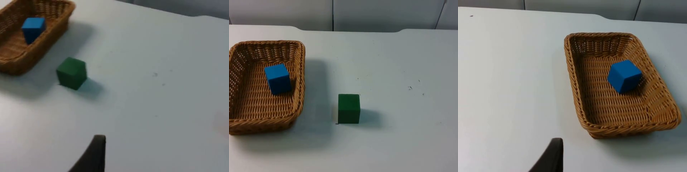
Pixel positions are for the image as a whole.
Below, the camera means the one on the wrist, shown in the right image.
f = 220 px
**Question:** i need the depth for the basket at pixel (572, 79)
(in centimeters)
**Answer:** approximately 46.8 cm

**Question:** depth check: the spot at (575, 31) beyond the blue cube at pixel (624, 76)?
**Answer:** yes

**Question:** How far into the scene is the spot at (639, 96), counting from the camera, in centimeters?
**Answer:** approximately 52.4 cm

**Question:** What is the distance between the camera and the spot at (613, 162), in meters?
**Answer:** approximately 0.418 m

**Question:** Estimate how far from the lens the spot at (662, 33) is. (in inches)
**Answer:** approximately 28.9 in

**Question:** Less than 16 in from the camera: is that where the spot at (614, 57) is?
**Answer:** no

